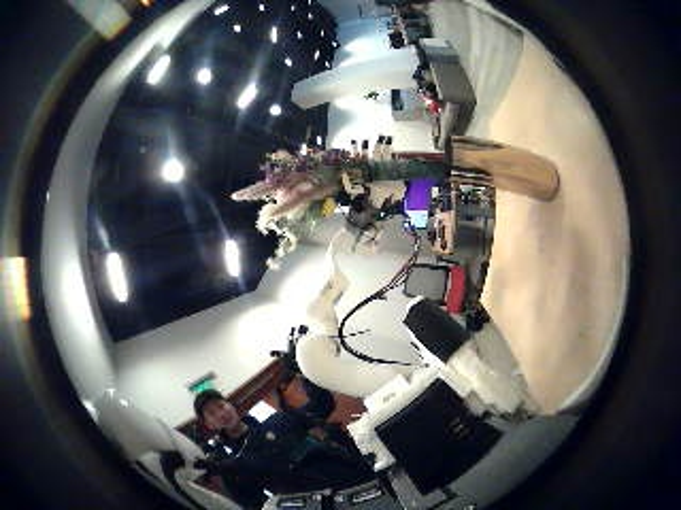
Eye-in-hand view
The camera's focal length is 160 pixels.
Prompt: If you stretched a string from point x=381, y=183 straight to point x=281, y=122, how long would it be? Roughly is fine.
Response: about 160 in

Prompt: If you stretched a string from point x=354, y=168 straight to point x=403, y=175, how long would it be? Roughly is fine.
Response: about 4 in

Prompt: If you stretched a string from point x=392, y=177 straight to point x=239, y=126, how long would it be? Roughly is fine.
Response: about 133 in

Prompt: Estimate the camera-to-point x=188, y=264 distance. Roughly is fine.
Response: about 78 in

